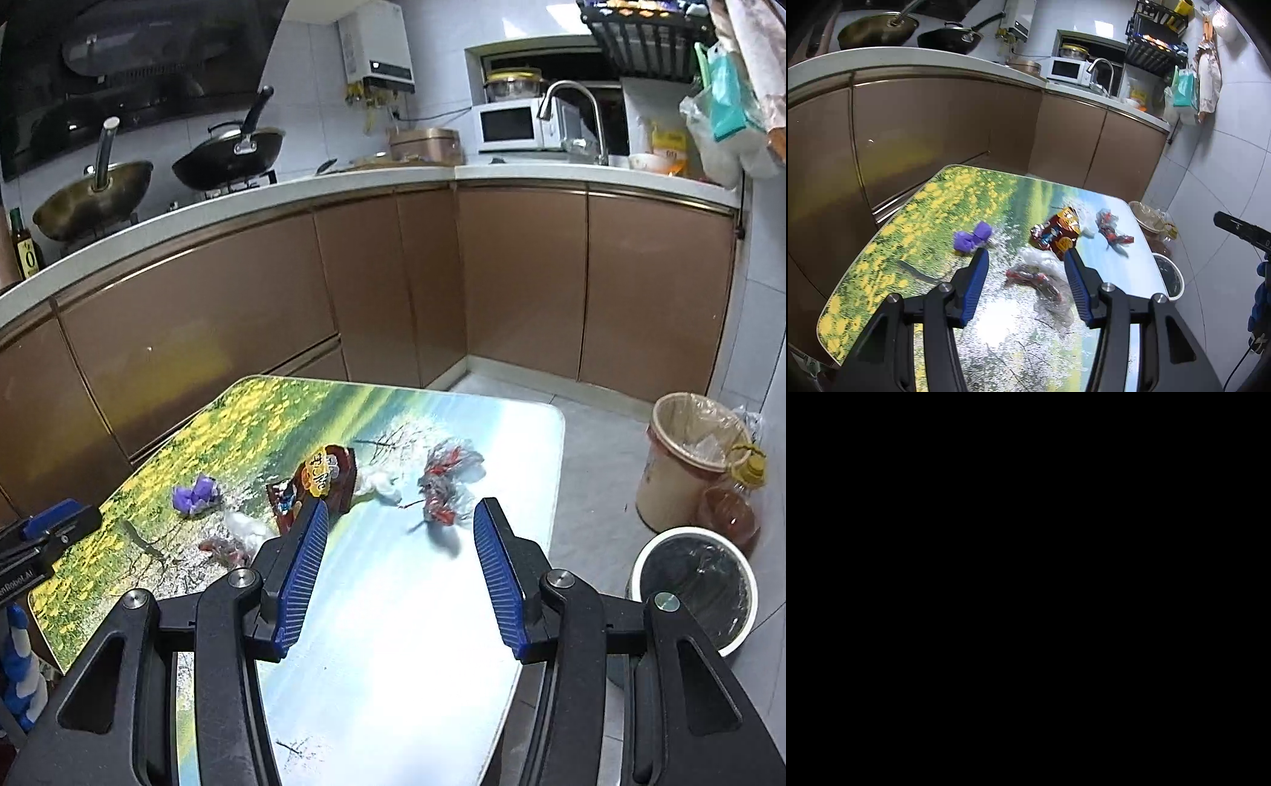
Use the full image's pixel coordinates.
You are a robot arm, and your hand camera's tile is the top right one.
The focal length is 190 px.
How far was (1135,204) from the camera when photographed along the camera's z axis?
3.260 ft

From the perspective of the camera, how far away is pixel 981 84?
554 millimetres

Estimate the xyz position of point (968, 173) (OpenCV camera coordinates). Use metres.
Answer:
(-0.172, -0.088, 0.525)

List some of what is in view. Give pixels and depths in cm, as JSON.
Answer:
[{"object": "purple crumpled wad", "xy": [972, 237], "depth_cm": 29.1}, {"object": "black liner", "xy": [1170, 275], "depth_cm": 59.7}, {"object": "small table", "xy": [915, 229], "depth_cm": 30.9}]

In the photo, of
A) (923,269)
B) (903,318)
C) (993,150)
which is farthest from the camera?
(993,150)

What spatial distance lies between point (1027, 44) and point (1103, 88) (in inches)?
35.52

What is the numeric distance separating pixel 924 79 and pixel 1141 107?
1423 millimetres

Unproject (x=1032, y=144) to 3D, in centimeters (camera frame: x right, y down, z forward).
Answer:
(3.9, -43.5, 132.2)

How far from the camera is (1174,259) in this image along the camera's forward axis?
709 mm

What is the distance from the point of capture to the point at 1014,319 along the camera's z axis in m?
0.213

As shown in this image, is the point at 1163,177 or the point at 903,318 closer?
the point at 903,318

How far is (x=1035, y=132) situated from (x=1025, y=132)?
0.180 m

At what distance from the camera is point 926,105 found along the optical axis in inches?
15.51

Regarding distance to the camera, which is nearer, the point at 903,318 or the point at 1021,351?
the point at 903,318

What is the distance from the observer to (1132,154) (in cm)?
109.4

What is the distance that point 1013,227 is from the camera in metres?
0.368

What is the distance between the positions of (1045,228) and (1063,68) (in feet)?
5.682

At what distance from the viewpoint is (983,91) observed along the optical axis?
583mm
